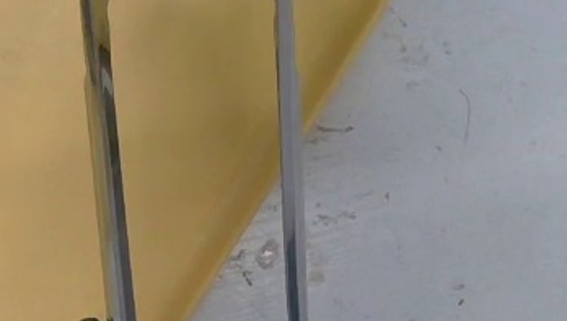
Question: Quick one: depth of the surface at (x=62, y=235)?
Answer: ~23.9 cm

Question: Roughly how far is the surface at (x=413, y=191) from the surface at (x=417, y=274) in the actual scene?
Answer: ~3.2 cm

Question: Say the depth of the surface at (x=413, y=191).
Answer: ~25.5 cm

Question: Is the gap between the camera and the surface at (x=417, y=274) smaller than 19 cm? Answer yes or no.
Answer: No

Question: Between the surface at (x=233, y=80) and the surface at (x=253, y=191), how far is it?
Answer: ~3.8 cm

